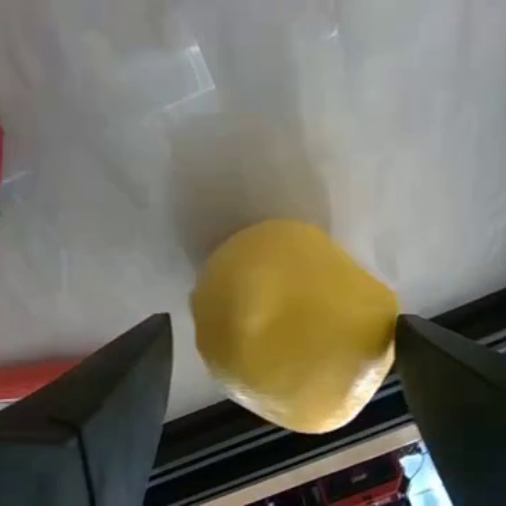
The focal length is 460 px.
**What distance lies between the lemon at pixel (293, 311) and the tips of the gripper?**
Looks like 0.4 in.

